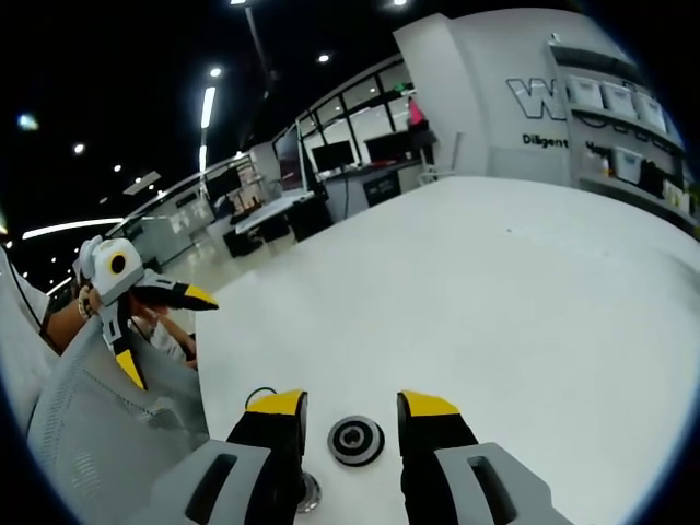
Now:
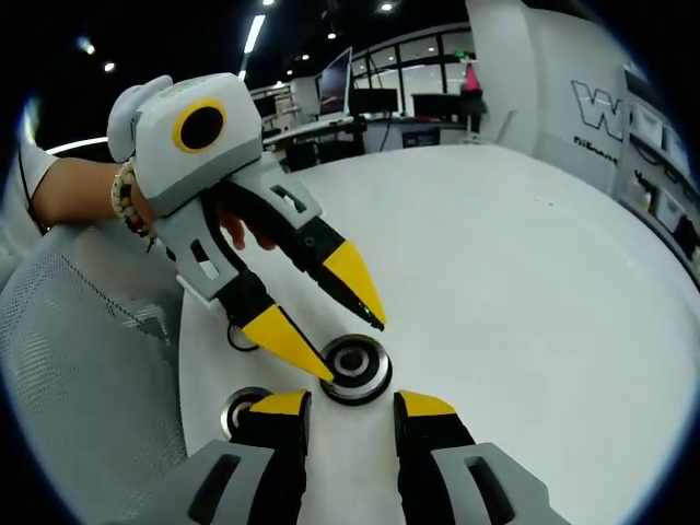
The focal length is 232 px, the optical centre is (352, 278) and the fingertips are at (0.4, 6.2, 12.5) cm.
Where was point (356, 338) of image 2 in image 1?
[352, 420]
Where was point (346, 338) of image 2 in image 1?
[345, 421]
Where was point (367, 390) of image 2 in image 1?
[367, 455]
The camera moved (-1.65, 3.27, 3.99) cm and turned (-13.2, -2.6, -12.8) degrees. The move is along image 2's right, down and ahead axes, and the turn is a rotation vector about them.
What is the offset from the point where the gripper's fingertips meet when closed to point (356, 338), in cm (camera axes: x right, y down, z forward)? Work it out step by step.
Same point in image 1: (352, 420)
Lens distortion: too large to triangulate
Estimated depth ≈ 13.5 cm
Right of the camera = (x - centre x) · depth / focal length = (356 - 352) · 13.5 / 232 = 0.2 cm
Down from the camera = (y - centre y) · depth / focal length = (338 - 278) · 13.5 / 232 = 3.5 cm
Offset = (right, down, depth) - fingertips = (0.2, 3.5, 13.5) - (0.4, 6.2, 12.5) = (-0.2, -2.7, 1.0) cm
Between the fingers? no
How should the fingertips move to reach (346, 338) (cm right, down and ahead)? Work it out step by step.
Same point in image 1: (345, 421)
Lens distortion: too large to triangulate
Estimated depth ≈ 13.6 cm
Right of the camera = (x - centre x) · depth / focal length = (346 - 352) · 13.6 / 232 = -0.4 cm
Down from the camera = (y - centre y) · depth / focal length = (338 - 278) · 13.6 / 232 = 3.5 cm
Offset = (right, down, depth) - fingertips = (-0.4, 3.5, 13.6) - (0.4, 6.2, 12.5) = (-0.8, -2.7, 1.1) cm
Between the fingers? no
